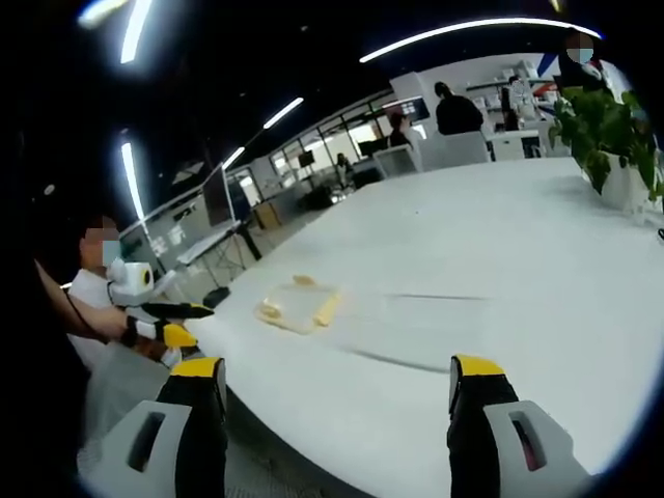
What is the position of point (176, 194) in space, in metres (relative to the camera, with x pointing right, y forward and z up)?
(-3.969, 4.258, 1.530)

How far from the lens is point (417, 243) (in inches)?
17.03

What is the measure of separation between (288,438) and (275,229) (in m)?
5.066

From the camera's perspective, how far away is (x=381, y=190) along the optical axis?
102.5cm

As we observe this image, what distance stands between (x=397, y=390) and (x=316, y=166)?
5877mm

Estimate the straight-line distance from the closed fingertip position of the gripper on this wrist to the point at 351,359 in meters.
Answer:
0.137

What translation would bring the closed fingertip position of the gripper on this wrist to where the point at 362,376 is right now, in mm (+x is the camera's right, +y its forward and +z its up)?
(18, 90, -78)

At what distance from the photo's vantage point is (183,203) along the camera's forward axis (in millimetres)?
4389

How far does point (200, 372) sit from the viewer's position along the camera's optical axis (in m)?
0.076

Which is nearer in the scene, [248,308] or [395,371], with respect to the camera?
[395,371]

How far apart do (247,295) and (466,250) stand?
514 mm

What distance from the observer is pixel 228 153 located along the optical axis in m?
4.664

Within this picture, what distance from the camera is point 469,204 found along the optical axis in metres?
0.494

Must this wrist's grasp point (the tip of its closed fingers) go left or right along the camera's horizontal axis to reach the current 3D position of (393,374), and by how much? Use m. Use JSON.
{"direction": "right", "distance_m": 0.050}

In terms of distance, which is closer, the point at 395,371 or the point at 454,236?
the point at 395,371

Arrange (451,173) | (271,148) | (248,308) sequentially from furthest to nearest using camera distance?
(271,148), (451,173), (248,308)

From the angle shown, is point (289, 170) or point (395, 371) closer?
point (395, 371)

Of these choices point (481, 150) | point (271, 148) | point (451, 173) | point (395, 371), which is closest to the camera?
point (395, 371)

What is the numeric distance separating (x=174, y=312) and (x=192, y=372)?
313mm

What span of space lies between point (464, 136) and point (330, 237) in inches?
45.12

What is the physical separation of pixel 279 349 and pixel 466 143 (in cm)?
146.2

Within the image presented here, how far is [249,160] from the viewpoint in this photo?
5.216 meters

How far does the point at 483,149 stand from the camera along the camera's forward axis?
3.329 ft

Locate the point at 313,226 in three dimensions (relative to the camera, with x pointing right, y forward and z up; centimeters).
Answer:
(-9.2, 88.5, 11.9)

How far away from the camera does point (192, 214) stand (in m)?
4.549

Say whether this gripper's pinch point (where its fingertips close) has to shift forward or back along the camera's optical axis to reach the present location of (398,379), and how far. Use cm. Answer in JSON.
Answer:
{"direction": "forward", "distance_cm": 6.8}

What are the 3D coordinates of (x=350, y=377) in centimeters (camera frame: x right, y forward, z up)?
(1.5, 22.2, -13.7)
